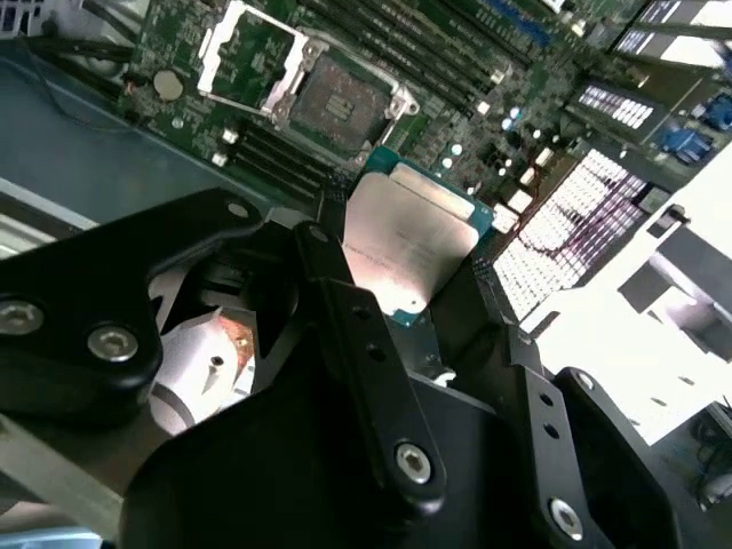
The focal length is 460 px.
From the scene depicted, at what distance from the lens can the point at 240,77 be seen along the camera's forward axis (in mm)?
327

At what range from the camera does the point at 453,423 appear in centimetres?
8.1

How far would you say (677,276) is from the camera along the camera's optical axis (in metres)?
0.395

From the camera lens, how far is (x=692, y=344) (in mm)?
485

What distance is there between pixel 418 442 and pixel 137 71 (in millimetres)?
354

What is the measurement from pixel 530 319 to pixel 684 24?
19.5 cm

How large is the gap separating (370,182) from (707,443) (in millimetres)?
2373

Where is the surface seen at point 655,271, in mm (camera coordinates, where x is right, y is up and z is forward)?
(268, 1, 412)

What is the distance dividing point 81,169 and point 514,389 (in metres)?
0.298

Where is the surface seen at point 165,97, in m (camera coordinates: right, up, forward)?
(-0.144, 0.127, 0.328)

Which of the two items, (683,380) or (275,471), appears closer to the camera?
(275,471)

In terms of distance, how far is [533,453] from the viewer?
0.076m

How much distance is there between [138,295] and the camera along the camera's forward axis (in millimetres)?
73

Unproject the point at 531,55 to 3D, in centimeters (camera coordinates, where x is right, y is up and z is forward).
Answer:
(11.9, 15.5, 32.1)

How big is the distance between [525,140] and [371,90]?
124 mm

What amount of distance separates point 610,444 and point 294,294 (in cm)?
7.5

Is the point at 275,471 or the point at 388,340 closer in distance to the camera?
the point at 275,471

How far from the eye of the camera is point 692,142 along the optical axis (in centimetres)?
23.3

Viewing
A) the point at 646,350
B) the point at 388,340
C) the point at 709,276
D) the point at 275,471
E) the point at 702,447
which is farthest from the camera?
the point at 702,447

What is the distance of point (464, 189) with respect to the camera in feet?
1.215

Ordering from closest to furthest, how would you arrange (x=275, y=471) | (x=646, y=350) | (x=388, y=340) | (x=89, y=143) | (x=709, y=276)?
(x=275, y=471) < (x=388, y=340) < (x=89, y=143) < (x=709, y=276) < (x=646, y=350)

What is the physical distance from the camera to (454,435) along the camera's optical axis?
0.260 ft

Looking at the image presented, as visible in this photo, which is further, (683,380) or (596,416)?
(683,380)
